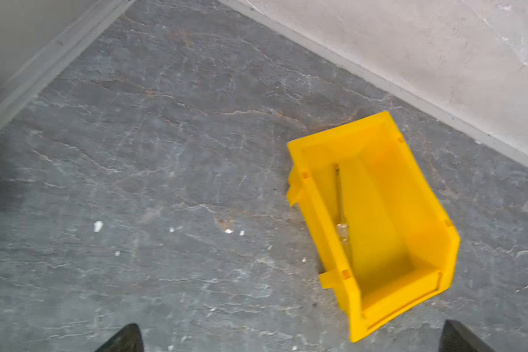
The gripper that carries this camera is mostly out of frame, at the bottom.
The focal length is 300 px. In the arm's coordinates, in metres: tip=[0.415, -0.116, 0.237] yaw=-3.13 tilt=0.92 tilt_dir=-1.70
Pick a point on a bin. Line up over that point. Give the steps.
Bin: pixel (411, 205)
Going straight down, the gripper lands at: (246, 336)
Gap right in the image ≈ 0.160 m
Gap up in the image ≈ 0.113 m
Image right, in the arm's axes = (cos(yaw), sin(yaw)) = (cos(-3.13), sin(-3.13)) = (-1.000, -0.012)
Image up, in the arm's axes = (-sin(yaw), cos(yaw)) = (0.012, -1.000)
Move = gap right × image right + gap up × image up = 0.160 × (-1.000, -0.012) + 0.113 × (0.012, -1.000) = (-0.159, -0.115) m
Goal = tip + move = (0.415, -0.116) + (-0.159, -0.115) = (0.256, -0.231) m
Length of the move = √((-0.159)² + (-0.115)²) = 0.196 m
Lined up before moving (within 0.02 m)? 0.196 ≥ 0.02, so no
